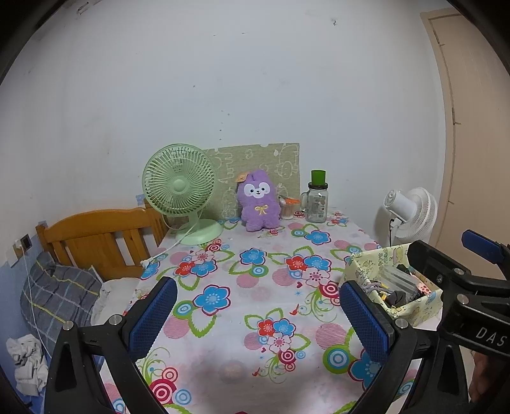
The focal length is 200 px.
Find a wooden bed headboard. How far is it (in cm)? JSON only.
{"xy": [94, 230], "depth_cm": 68.7}
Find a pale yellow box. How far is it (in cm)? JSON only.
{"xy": [390, 256], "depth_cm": 34.7}
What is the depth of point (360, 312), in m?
0.082
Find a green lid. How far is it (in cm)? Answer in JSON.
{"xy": [317, 174], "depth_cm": 64.1}
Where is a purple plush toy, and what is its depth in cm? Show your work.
Position in the image: (255, 193)
Edge pixels: (240, 204), (276, 196)
Size in pixels = √((276 − 240)² + (204 − 196)²) = 37 px
Actual size ≈ 12.8 cm
Distance from the camera = focal length × actual size / size in pixels = 200 × 12.8 / 37 = 69.2 cm
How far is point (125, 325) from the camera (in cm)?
6.2
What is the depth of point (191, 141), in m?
0.662
